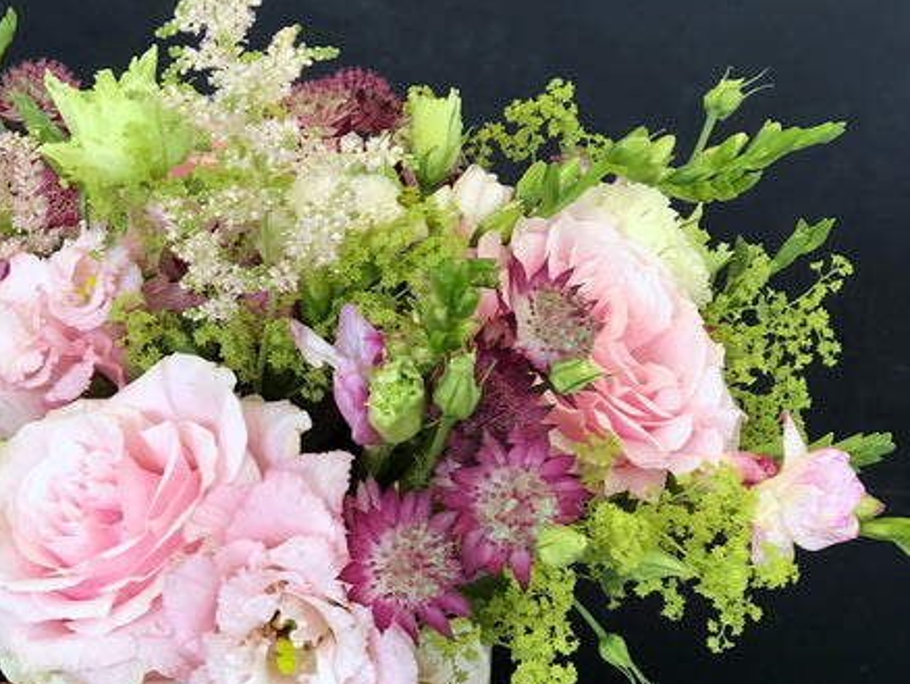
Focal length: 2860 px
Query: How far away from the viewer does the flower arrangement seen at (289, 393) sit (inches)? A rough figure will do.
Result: 34 in
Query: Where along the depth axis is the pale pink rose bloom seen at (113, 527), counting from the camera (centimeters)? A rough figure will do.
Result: 82 cm
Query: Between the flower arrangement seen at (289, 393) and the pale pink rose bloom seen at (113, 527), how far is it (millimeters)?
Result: 75 mm
